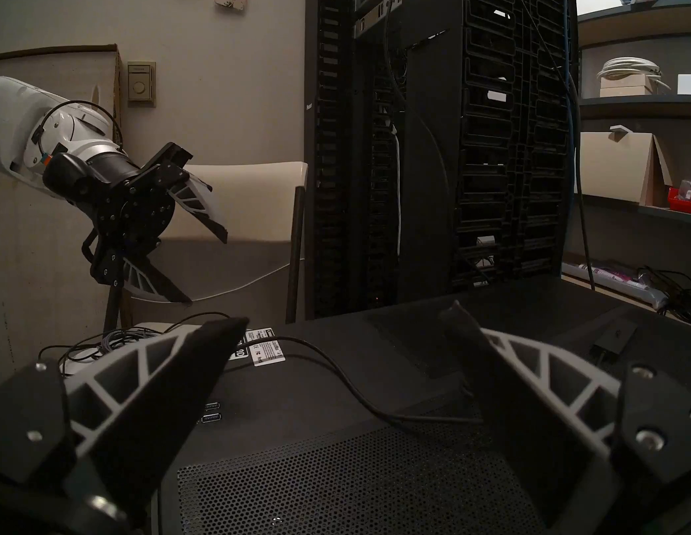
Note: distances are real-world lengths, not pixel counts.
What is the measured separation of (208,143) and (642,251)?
5.490ft

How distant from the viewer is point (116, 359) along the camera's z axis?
71 mm

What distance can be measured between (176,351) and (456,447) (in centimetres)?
21.4

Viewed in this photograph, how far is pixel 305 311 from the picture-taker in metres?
1.25

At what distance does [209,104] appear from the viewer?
97.7 cm

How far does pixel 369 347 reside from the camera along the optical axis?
1.139 ft

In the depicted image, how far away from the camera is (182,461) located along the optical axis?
200 mm

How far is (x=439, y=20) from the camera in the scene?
1.394 feet

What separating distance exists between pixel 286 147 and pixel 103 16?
73.4cm

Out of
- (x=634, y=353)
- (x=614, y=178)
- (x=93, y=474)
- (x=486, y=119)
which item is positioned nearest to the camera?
(x=93, y=474)

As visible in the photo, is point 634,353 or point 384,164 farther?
point 384,164

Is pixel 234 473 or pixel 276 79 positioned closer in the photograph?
pixel 234 473

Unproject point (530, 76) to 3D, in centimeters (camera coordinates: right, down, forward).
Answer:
(30.7, -31.0, 46.6)

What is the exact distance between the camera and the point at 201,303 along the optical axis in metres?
1.15

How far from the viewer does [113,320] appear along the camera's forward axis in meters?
0.75

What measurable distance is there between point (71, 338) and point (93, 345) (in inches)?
12.00

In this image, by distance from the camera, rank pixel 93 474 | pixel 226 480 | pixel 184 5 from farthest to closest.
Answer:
1. pixel 184 5
2. pixel 226 480
3. pixel 93 474

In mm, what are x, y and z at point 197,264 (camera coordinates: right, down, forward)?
(-521, -6, 1103)

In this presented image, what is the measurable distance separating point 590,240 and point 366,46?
4.012 ft

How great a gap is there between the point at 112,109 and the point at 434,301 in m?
0.98

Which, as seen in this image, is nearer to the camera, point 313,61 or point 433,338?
point 433,338

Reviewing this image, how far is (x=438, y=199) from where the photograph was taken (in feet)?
1.62

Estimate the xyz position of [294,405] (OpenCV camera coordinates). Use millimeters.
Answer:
(-41, 112, 261)
